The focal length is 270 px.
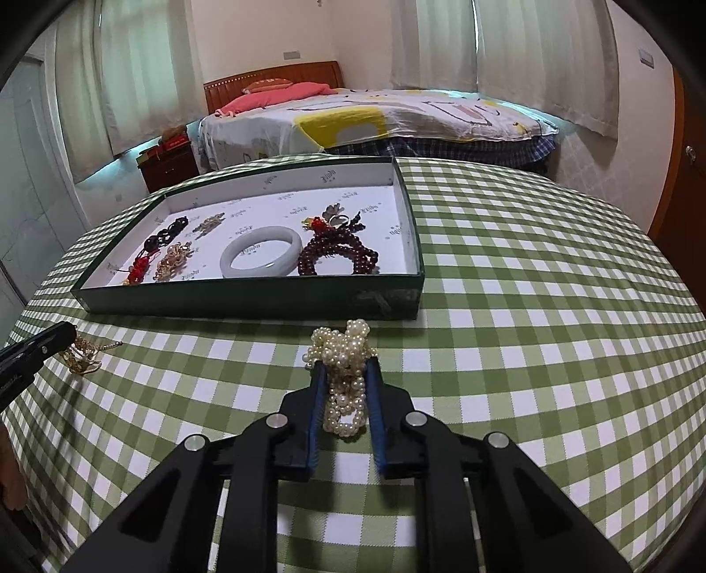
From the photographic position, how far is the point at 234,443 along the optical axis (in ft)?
0.219

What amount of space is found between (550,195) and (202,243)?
0.458m

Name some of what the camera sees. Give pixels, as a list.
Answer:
- pearl strand (344, 375)

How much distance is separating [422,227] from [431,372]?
0.468 ft

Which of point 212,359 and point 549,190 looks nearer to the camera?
point 212,359

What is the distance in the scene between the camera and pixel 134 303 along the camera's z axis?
0.544ft

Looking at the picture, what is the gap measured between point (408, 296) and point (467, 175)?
11.01 inches

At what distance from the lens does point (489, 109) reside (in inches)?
33.83

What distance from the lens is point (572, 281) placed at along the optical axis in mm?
163

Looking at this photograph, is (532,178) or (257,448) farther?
(532,178)

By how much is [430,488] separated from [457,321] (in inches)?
4.62

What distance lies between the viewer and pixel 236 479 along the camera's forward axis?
50mm

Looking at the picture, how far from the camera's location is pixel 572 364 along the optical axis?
116 millimetres

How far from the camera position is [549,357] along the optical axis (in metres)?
0.123

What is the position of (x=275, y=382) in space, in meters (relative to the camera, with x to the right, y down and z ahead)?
(-0.036, 0.042, 0.135)

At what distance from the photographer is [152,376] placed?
140 mm

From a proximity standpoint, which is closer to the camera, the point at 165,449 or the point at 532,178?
the point at 165,449

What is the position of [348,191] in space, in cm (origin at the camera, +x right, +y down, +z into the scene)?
(0.5, -12.6, 28.8)
